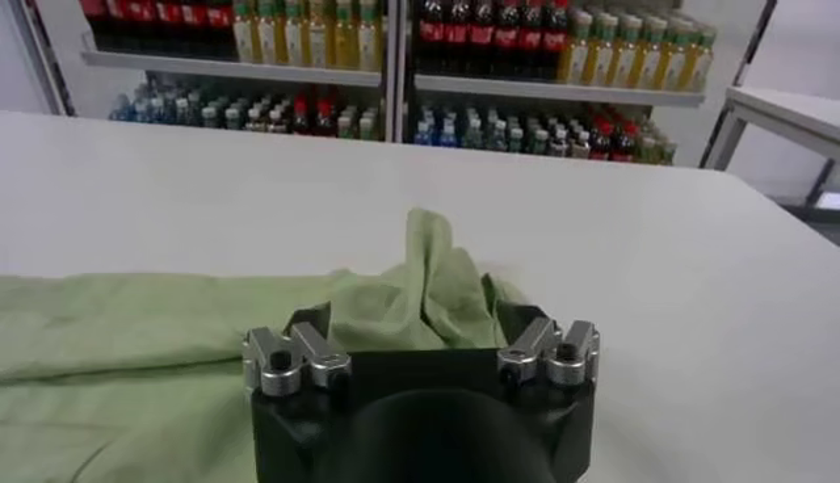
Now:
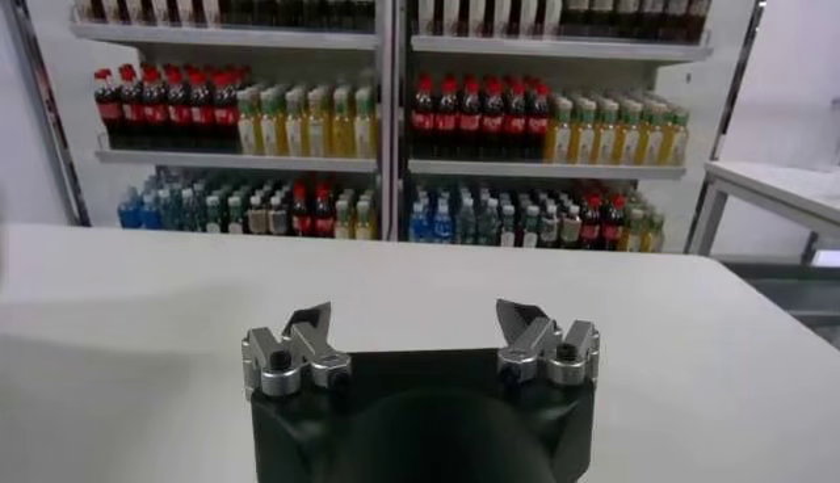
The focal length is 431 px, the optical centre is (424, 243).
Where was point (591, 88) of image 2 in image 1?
[613, 4]
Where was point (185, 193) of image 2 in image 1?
[180, 103]
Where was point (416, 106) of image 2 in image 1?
[425, 15]
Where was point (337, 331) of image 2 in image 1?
[345, 222]
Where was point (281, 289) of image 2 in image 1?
[285, 182]
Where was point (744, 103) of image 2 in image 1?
[778, 24]
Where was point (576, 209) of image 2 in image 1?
[586, 135]
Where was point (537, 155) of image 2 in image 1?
[550, 74]
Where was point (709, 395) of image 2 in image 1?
[720, 294]
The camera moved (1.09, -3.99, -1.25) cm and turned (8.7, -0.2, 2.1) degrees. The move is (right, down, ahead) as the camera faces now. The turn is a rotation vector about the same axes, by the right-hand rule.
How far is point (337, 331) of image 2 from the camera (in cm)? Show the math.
Same point in image 1: (345, 222)
Lens distortion: small
Without the rotation = (345, 222) rotated by (-8.7, 0.2, -2.1) degrees = (347, 291)
Disparity in y = 291 - 331 = -40 px
Pixels from centre = 291 - 243 = 48 px
Depth = (focal length * move down - pixels from centre * move ahead) / disparity = (431 * (-3.99) - 48 * (-1.25)) / (-40) = (-1719.69 - (-60)) / (-40) = -1659.69 / (-40) = 41.5 cm
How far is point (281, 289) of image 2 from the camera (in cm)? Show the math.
Same point in image 1: (285, 182)
Lens distortion: small
Without the rotation = (285, 182) rotated by (-8.7, 0.2, -2.1) degrees = (287, 253)
Disparity in y = 253 - 289 = -36 px
Pixels from centre = 253 - 243 = 10 px
Depth = (focal length * move down - pixels from centre * move ahead) / disparity = (431 * (-3.99) - 10 * (-1.25)) / (-36) = (-1719.69 - (-12.5)) / (-36) = -1707.19 / (-36) = 47.4 cm
